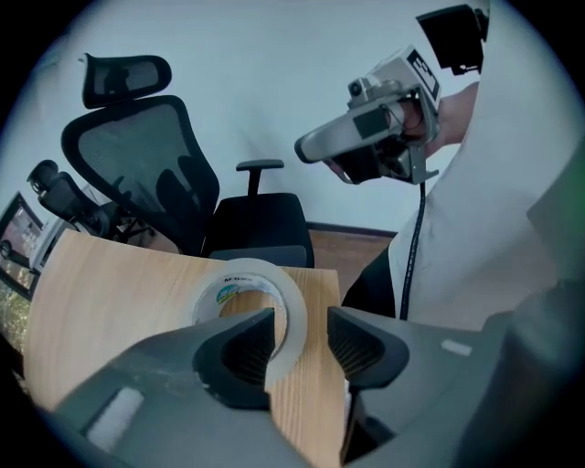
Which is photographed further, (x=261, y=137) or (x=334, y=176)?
(x=334, y=176)

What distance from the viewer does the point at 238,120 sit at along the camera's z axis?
57.9 centimetres

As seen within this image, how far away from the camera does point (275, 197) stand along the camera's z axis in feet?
2.541

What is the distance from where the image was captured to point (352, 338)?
0.062m

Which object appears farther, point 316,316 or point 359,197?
point 359,197

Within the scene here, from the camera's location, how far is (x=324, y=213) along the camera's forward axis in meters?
1.086

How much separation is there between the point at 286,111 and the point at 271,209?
0.528m

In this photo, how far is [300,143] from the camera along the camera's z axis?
0.102m

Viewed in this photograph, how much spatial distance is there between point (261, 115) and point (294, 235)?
0.652 meters

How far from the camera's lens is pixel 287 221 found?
2.223 feet

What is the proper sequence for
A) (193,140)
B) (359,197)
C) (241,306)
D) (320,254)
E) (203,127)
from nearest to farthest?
(241,306)
(193,140)
(203,127)
(359,197)
(320,254)

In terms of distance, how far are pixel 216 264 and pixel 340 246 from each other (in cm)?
110.1

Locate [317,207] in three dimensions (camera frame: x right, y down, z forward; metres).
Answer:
(0.166, -0.228, 1.042)

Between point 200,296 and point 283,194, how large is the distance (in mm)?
760

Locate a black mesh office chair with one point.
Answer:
(151, 155)

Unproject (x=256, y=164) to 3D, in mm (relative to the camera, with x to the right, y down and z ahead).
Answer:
(-199, -361, 633)

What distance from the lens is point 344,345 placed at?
0.070 m

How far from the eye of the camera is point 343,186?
885mm
